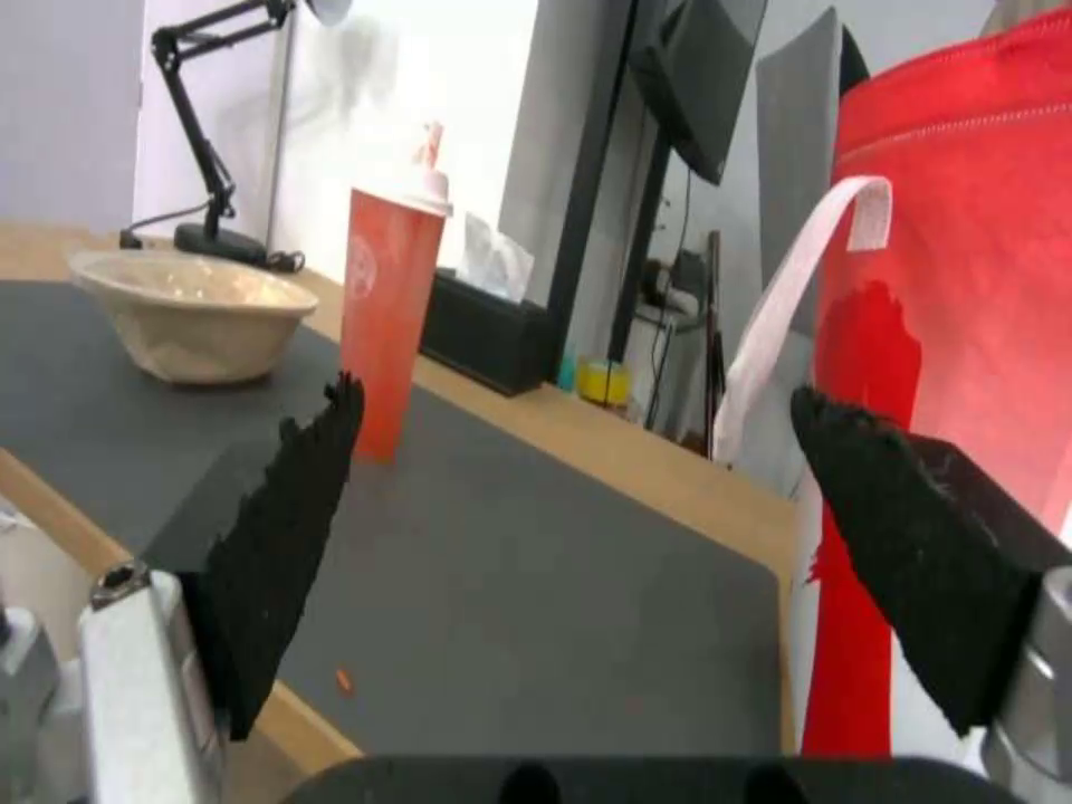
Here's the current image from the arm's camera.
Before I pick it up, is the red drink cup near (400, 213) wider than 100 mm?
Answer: No.
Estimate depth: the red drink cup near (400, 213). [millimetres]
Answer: Approximately 420 mm.
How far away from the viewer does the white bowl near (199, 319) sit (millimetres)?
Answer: Approximately 462 mm.
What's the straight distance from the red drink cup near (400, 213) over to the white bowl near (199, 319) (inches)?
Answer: Approximately 7.8 in.
